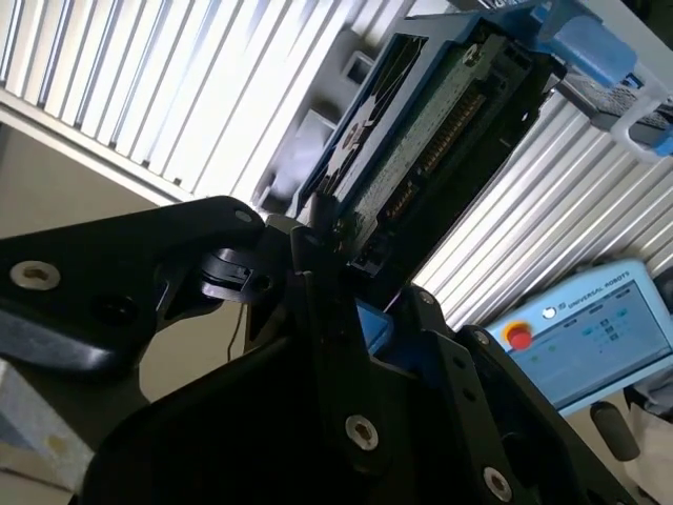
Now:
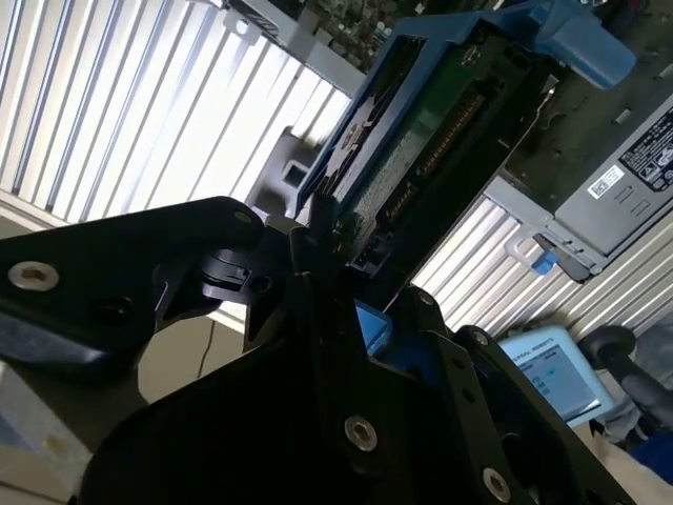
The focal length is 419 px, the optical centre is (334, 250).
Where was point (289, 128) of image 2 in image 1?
[348, 25]
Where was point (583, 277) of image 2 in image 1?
out of view
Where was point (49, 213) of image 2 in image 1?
[78, 130]
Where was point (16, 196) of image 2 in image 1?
[42, 110]
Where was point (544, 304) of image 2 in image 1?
[617, 236]
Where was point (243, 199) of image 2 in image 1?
[293, 112]
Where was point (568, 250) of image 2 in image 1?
out of view
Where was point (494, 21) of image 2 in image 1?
on the gripper
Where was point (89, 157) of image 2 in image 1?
[124, 63]
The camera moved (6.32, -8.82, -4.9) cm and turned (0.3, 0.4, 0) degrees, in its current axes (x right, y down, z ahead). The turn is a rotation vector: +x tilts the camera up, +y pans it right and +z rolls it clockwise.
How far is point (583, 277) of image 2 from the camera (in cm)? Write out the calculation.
In image 1: out of view, so can't triangulate
Depth ≈ 35.4 cm
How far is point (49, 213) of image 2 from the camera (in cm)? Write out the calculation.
In image 1: (78, 130)
Lens distortion: small
Without the rotation = (78, 130) rotated by (-0.3, -0.4, 0) degrees = (74, 132)
Shift in y = 132 - 213 = -81 px
Pixels from centre = 132 - 250 = -118 px
Depth = (focal length * move down - pixels from centre * move ahead) / shift = (419 * (-8.82) - (-118) * (-4.9)) / (-81) = (-3695.58 - 578.2) / (-81) = -4273.78 / (-81) = 52.8 cm
